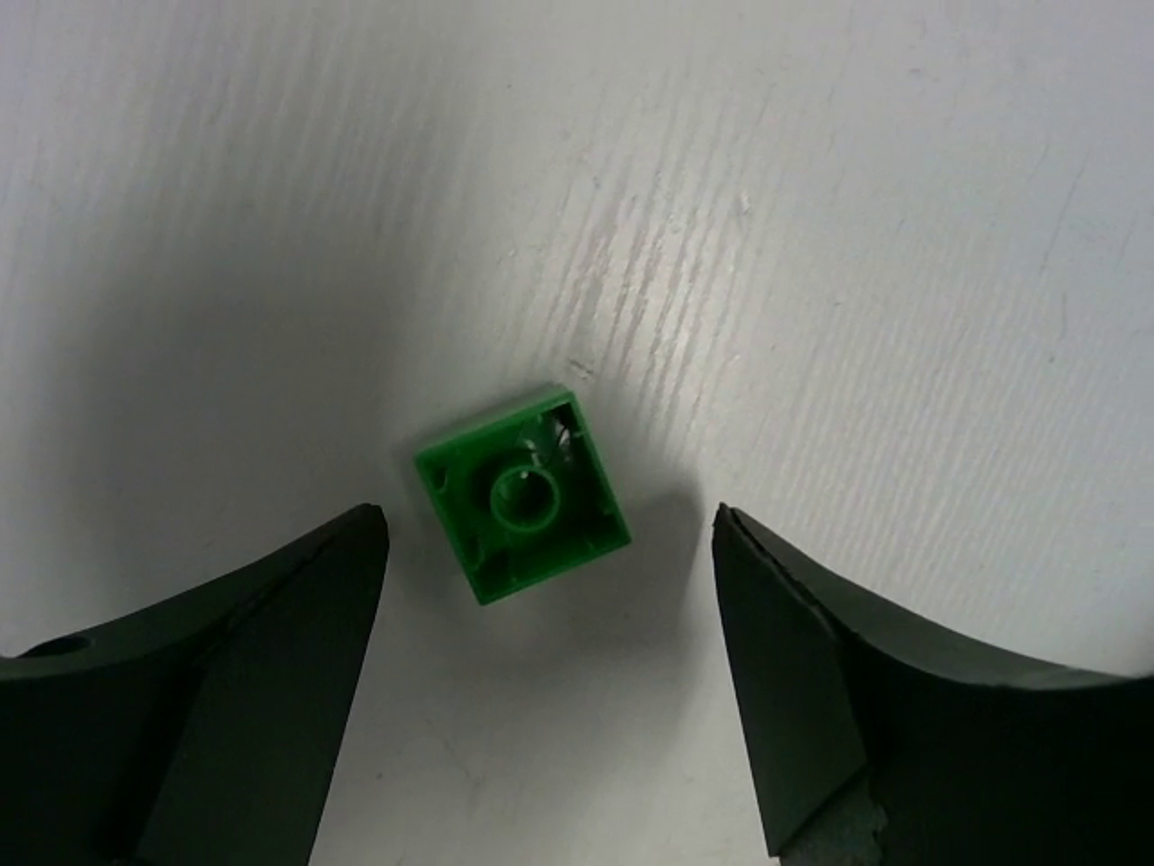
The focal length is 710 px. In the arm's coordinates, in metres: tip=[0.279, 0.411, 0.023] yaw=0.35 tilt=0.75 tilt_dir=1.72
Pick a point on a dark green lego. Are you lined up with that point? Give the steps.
Dark green lego: at (518, 486)
Spot straight below the gripper: (547, 522)
Error right in the image: about -0.007 m
Error up in the image: about 0.010 m
Image right, in the arm's axes = (cos(yaw), sin(yaw)) = (cos(0.35), sin(0.35)) = (0.939, 0.343)
Image up, in the arm's axes = (-sin(yaw), cos(yaw)) = (-0.343, 0.939)
Move = error right * image right + error up * image up = -0.007 * (0.939, 0.343) + 0.010 * (-0.343, 0.939) = (-0.010, 0.007) m
Target = tip + move = (0.279, 0.411) + (-0.010, 0.007) = (0.269, 0.418) m
Distance to move = sqrt((-0.010)^2 + 0.007^2) = 0.012 m
Lined up (within 0.02 m)? 0.012 < 0.02, so yes
